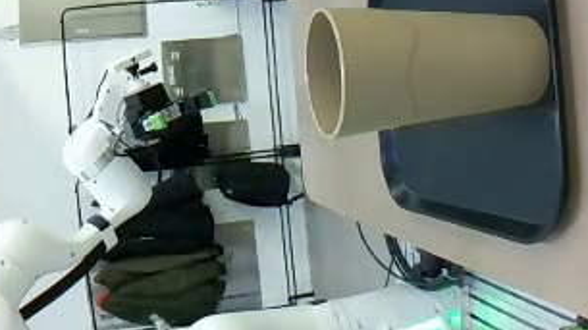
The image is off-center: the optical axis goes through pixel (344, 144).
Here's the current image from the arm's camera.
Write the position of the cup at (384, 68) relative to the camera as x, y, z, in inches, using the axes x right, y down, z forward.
(0.9, -2.0, 16.8)
